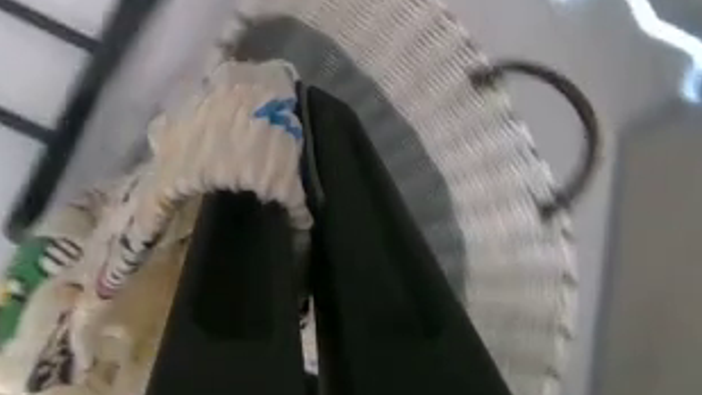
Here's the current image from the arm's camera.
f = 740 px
(1) Depth reading at point (x=653, y=332)? A rough figure will do.
Solution: Approximately 4 feet
(2) Which of these two is further from the camera: point (x=307, y=57), point (x=589, y=21)?
Solution: Point (x=589, y=21)
(3) how far point (x=469, y=3) from point (x=653, y=332)
A rough figure will do.
Solution: Approximately 2 feet
(4) Point (x=662, y=387) or point (x=659, y=10): which one is nearer the camera?
Solution: Point (x=662, y=387)
(5) Estimate how far from the lens point (x=469, y=3) is. A rough figure will do.
Solution: Approximately 4 feet
(6) Kindly provide the distance between point (x=662, y=387) and point (x=616, y=228). A rough figure will do.
Solution: Approximately 1 foot
(7) Tell me the distance from the camera to point (x=616, y=228). A rough figure will do.
Solution: Approximately 5 feet
